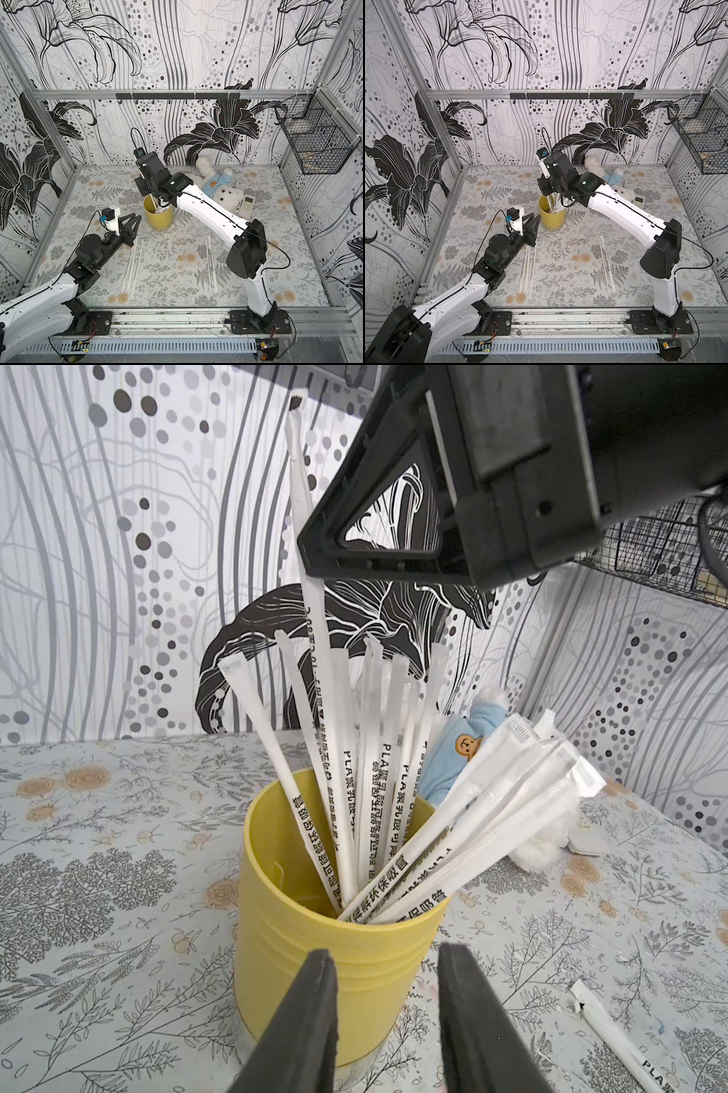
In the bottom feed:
the storage container @ column 279, row 901 side-to-side offset relative to the gripper (meters) = 0.04 left
finger-to-dozen straws @ column 360, row 767 gap (meters) = 0.17
forward distance from the jaw tips along the gripper's pointing direction to the storage container @ column 279, row 901 (meters) = 0.06
